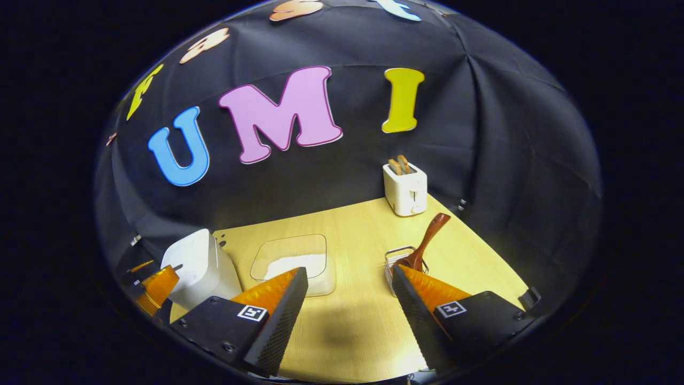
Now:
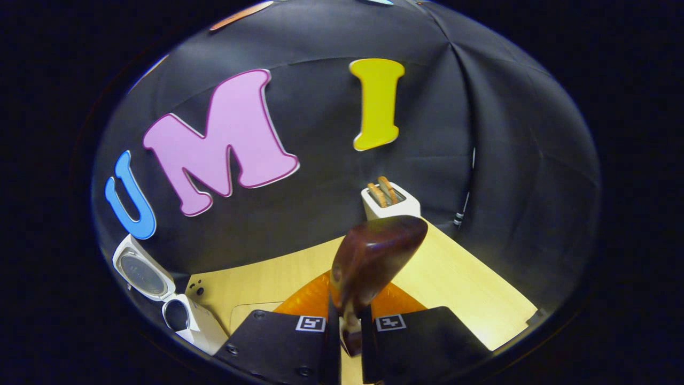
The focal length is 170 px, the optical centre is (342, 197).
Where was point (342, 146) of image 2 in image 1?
[373, 127]
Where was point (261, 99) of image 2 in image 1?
[323, 87]
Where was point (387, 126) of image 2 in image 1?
[408, 117]
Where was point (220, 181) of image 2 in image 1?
[282, 138]
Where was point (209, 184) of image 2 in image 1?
[273, 139]
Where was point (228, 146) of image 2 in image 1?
[295, 114]
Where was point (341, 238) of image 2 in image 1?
[360, 204]
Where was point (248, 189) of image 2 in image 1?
[301, 146]
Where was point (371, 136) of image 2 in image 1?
[396, 123]
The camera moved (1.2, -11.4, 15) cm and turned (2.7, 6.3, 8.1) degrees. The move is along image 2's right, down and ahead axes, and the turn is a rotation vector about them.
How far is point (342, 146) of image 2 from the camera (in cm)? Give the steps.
Same point in image 1: (373, 127)
Lens distortion: too large to triangulate
Estimated depth: about 41.9 cm
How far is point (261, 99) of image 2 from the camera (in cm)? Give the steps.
Same point in image 1: (323, 87)
Lens distortion: too large to triangulate
Estimated depth: about 26.7 cm
